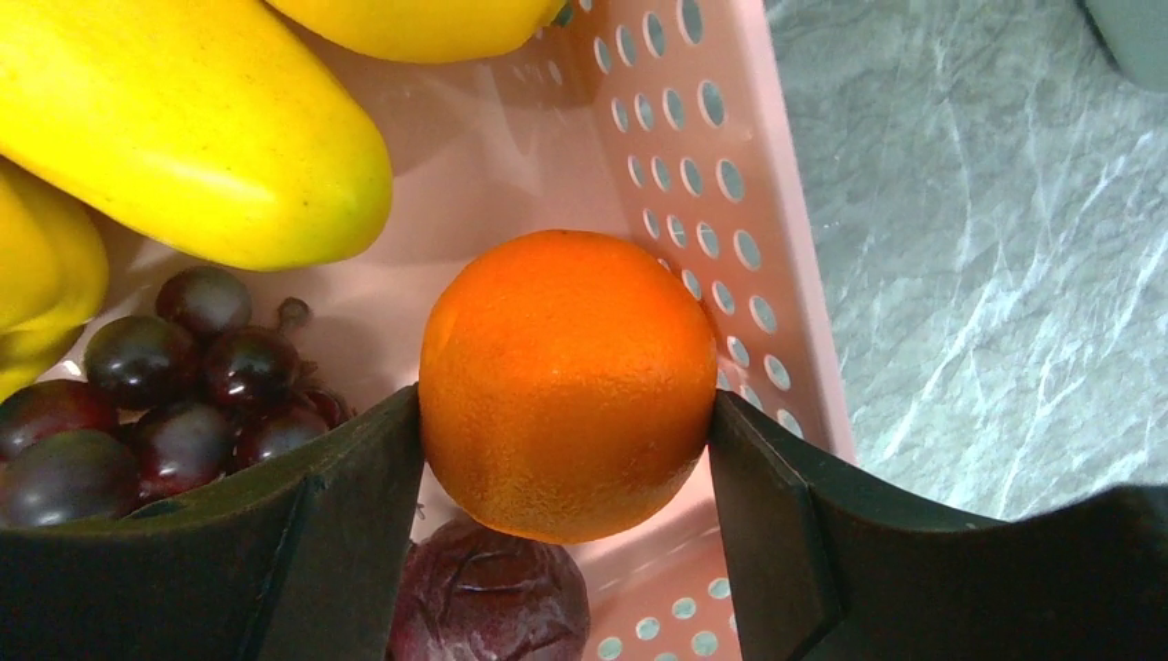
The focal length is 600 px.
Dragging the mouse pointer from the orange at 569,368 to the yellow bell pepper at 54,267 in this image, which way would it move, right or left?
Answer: Left
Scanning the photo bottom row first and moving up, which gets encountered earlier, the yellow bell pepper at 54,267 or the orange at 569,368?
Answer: The orange
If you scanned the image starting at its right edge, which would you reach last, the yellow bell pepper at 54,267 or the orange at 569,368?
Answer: The yellow bell pepper
